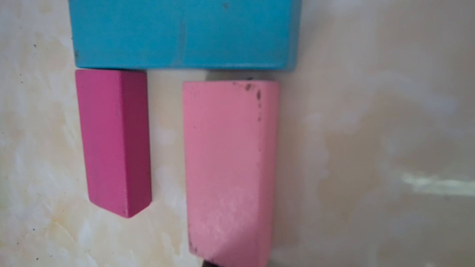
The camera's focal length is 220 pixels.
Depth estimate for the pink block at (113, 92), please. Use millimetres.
89 millimetres

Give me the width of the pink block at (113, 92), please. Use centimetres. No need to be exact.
3 centimetres

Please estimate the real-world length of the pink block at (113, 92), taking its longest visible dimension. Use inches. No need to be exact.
2 inches

